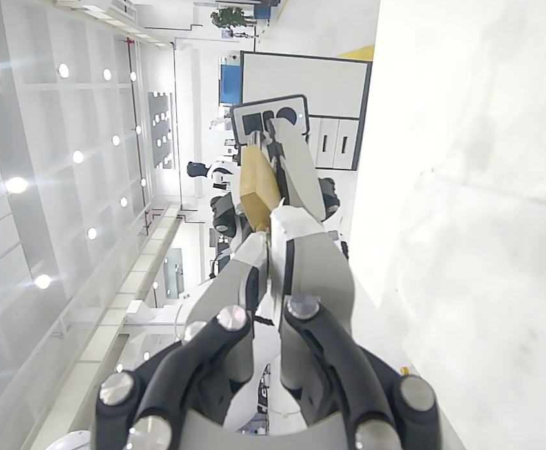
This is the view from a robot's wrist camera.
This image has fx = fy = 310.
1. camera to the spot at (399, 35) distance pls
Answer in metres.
It's 0.44 metres away.
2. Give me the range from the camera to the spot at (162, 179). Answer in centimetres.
Close to 666 centimetres.
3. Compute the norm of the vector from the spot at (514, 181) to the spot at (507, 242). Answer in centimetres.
Roughly 5 centimetres in a straight line.
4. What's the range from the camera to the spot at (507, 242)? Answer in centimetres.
Around 26 centimetres.
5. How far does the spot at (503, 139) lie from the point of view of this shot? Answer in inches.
Approximately 10 inches.
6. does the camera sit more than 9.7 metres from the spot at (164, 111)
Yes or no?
No.
